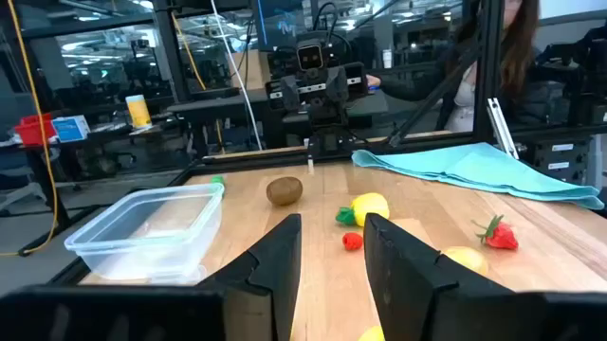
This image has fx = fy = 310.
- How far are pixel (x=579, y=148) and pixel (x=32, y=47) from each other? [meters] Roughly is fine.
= 4.67
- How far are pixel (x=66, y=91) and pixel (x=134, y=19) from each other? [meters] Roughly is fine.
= 1.13
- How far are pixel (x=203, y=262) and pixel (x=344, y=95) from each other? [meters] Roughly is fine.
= 0.37
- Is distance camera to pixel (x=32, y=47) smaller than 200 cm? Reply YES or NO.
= NO
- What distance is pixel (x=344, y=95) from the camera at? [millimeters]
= 557
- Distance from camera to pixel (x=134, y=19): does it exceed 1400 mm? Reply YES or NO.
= YES
